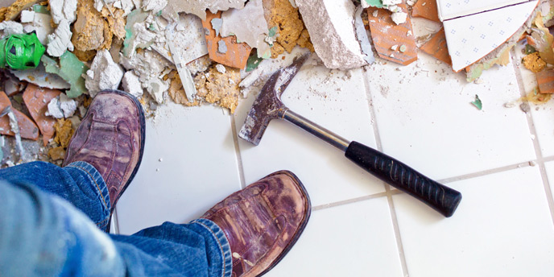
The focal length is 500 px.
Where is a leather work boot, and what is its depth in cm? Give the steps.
Position in the image: (111, 140)
Edges: (108, 229), (113, 90)
Apparent span = √((113 - 108)² + (229 - 90)²) = 139 px
True span ≈ 19.2 cm
Distance from the camera = focal length · true span / apparent span = 500 · 19.2 / 139 = 69.1 cm
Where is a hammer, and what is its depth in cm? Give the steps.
Position in the image: (351, 150)
Edges: (258, 95), (456, 206)
Apparent span = √((456 - 258)² + (206 - 95)²) = 227 px
True span ≈ 28.9 cm
Distance from the camera = focal length · true span / apparent span = 500 · 28.9 / 227 = 63.7 cm
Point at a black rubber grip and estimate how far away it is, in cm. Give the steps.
Position in the image: (405, 178)
Edges: (348, 147), (456, 207)
Apparent span = √((456 - 348)² + (207 - 147)²) = 124 px
True span ≈ 15.5 cm
Distance from the camera = focal length · true span / apparent span = 500 · 15.5 / 124 = 62.5 cm
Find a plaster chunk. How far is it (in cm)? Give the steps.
Position in the image: (103, 73)
Edges: (93, 97), (110, 55)
Apparent span = √((110 - 93)² + (97 - 55)²) = 45 px
True span ≈ 6.4 cm
Distance from the camera = focal length · true span / apparent span = 500 · 6.4 / 45 = 71.1 cm
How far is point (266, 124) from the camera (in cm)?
67.3
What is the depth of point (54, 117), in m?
0.725
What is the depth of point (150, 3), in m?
0.678
